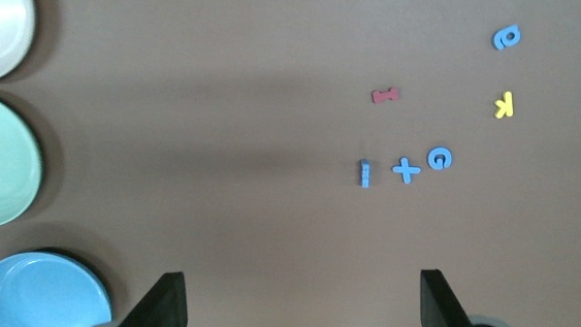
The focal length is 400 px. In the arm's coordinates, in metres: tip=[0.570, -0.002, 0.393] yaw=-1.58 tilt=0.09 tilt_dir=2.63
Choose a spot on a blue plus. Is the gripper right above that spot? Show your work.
Blue plus: at (405, 168)
Spot straight below the gripper: (331, 120)
Offset right in the picture ≈ 0.101 m
Offset up in the picture ≈ -0.067 m
Picture right, in the arm's axes = (cos(yaw), sin(yaw)) = (cos(-1.58), sin(-1.58)) = (-0.009, -1.000)
Picture up, in the arm's axes = (-sin(yaw), cos(yaw)) = (1.000, -0.009)
Move = offset right × picture right + offset up × picture up = 0.101 × (-0.009, -1.000) + (-0.067) × (1.000, -0.009) = (-0.068, -0.100) m
New position = tip + move = (0.570, -0.002) + (-0.068, -0.100) = (0.502, -0.102) m
Distance to move = √((-0.068)² + (-0.100)²) = 0.121 m
Lined up (within 0.02 m)? 0.121 ≥ 0.02, so no
